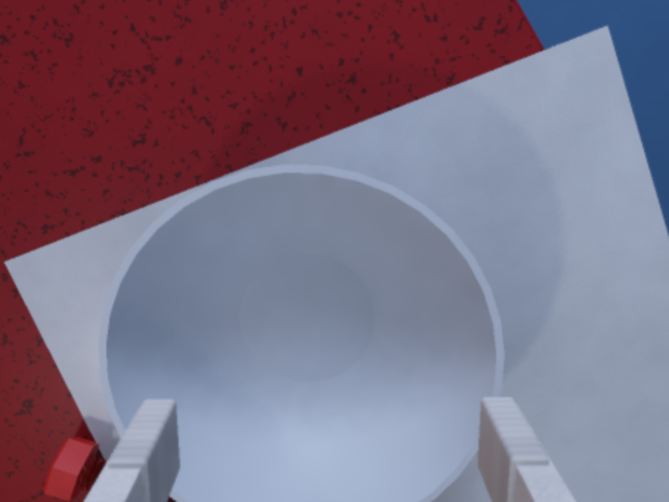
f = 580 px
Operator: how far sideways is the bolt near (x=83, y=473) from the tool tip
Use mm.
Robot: 115 millimetres left.
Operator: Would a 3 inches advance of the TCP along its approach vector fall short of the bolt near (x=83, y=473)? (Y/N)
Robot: Y.
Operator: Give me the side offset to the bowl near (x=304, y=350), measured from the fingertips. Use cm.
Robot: 1.1 centimetres left.
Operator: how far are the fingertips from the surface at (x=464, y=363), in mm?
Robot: 138 millimetres.
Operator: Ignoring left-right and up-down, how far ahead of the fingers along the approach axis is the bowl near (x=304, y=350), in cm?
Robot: 15.0 centimetres.
